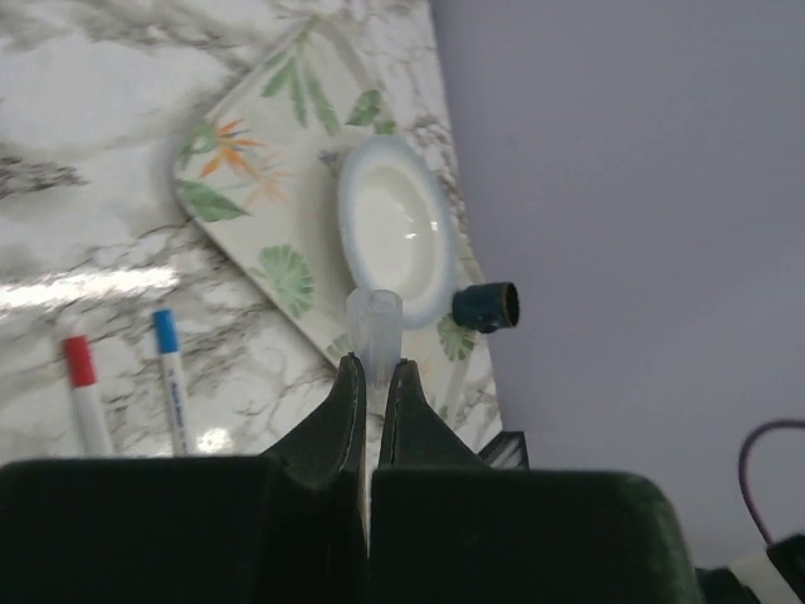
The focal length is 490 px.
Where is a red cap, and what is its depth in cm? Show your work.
Location: (77, 346)
Edges: (73, 338), (84, 386)
Apparent size = √((84 − 73)² + (386 − 338)²) = 49 px
Real size ≈ 3.0 cm
Depth = focal length × real size / apparent size = 490 × 3.0 / 49 = 30.0 cm
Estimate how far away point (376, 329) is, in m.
0.131
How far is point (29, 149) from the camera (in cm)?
29.0
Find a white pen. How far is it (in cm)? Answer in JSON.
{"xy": [164, 317], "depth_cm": 34.1}
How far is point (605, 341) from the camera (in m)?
0.753
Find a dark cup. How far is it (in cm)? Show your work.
Location: (487, 307)
Edges: (453, 312), (518, 304)
Apparent size = √((518 − 453)² + (312 − 304)²) = 65 px
Real size ≈ 9.3 cm
Depth = focal length × real size / apparent size = 490 × 9.3 / 65 = 70.1 cm
